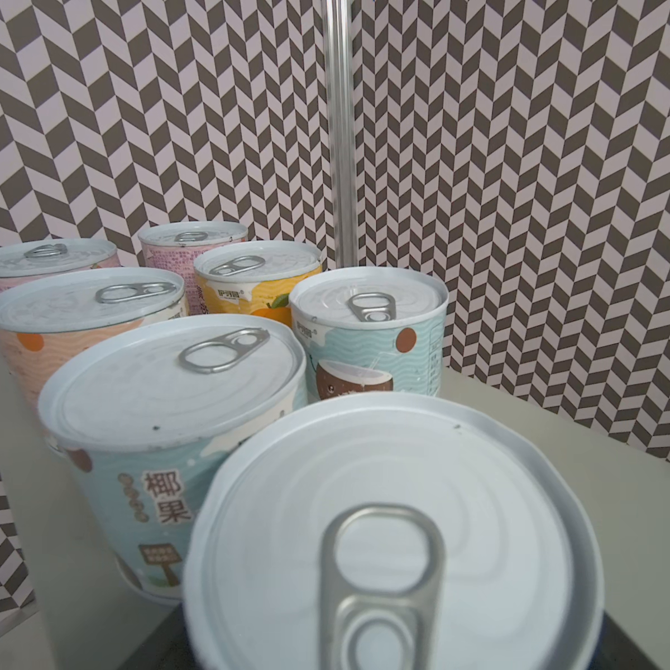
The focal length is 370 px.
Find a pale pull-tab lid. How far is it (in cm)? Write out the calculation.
Position in the image: (369, 622)
Edges: (320, 586), (440, 588)
Size in pixels = √((440 − 320)² + (588 − 586)²) = 120 px
Physical size ≈ 2.0 cm
Distance = focal length × physical size ÷ size in pixels = 370 × 2.0 ÷ 120 = 6.2 cm
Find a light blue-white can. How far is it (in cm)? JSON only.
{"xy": [369, 315], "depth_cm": 15.9}
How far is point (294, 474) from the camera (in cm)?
8.3
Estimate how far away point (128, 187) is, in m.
0.441
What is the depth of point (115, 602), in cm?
11.9
